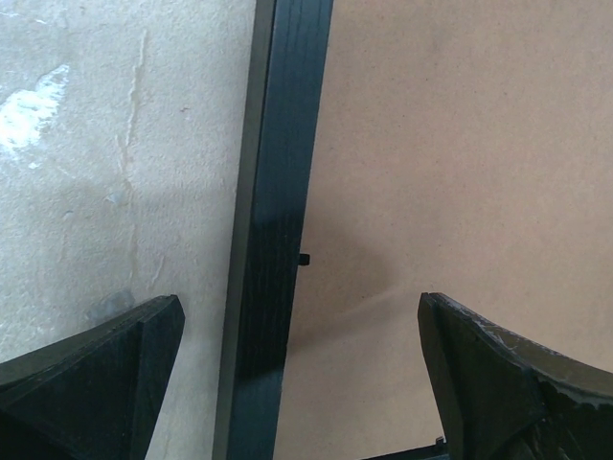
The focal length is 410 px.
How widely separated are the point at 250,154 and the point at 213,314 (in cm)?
6.3

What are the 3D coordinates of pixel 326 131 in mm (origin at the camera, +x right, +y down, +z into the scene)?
(8, -39, 164)

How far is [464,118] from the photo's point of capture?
0.606 feet

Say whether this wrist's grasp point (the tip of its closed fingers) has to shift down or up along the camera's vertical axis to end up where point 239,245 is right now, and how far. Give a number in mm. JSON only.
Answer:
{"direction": "up", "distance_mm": 21}

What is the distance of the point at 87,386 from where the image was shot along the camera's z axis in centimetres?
9.1

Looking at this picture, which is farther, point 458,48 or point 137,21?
point 458,48

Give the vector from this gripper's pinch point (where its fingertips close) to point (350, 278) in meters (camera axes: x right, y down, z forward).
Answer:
(0.022, -0.005, 0.035)

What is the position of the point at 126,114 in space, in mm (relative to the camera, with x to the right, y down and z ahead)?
(-58, -37, 135)

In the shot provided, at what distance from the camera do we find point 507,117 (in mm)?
189

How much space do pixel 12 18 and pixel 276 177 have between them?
0.293ft

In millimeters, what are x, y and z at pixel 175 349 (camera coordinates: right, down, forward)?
(-45, 41, 144)

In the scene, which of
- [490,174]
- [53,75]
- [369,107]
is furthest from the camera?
[490,174]

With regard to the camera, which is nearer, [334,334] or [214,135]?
[214,135]

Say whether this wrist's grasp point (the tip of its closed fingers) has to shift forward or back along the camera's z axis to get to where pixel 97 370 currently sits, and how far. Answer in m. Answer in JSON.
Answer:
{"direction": "back", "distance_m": 0.053}

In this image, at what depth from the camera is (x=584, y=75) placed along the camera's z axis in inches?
7.45

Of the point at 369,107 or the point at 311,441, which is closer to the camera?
the point at 369,107

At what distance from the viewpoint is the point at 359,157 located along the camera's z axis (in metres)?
0.172

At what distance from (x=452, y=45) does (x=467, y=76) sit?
1.5cm

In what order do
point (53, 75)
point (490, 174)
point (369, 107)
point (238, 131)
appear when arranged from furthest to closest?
point (490, 174) → point (369, 107) → point (238, 131) → point (53, 75)

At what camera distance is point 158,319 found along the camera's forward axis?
5.06 inches

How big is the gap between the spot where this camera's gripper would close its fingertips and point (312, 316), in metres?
0.035

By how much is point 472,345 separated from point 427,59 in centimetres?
12.3

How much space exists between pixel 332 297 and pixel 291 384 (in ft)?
0.142

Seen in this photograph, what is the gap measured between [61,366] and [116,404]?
0.025 metres

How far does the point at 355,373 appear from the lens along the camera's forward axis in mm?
196

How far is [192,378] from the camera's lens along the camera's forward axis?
0.536ft

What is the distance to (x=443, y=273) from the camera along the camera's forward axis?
0.659 ft
